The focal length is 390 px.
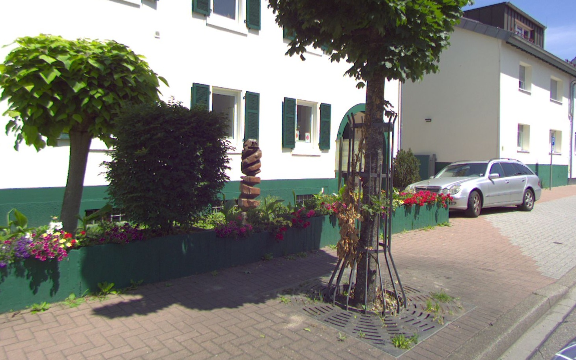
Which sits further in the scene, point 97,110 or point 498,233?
point 498,233

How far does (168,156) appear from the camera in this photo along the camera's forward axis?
4.02 m

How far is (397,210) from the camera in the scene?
7.41 metres

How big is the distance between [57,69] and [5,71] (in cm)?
60

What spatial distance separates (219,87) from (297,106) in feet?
9.70

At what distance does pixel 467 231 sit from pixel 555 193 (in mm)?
13448

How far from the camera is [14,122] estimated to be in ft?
16.1

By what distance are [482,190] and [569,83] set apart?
1812 cm

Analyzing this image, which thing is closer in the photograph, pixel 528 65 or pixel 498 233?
pixel 498 233

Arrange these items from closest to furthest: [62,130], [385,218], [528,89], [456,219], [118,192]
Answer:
1. [118,192]
2. [62,130]
3. [385,218]
4. [456,219]
5. [528,89]

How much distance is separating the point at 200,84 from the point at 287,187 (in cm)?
425

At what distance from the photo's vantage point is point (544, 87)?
822 inches

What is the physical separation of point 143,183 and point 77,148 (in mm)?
2413

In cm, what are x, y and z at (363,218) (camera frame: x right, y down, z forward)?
(121, 60, 659)

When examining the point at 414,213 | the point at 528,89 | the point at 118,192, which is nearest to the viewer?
the point at 118,192

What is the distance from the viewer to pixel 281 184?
12.2 m

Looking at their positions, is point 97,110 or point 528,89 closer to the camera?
point 97,110

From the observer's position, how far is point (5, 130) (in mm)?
4796

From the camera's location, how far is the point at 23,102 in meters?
4.69

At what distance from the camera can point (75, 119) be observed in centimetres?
498

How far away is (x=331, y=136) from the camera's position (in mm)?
13859

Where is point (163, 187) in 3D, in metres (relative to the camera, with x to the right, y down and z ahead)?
(-1.29, 0.07, 3.99)

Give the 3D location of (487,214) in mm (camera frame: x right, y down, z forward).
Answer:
(5079, 834, 10575)
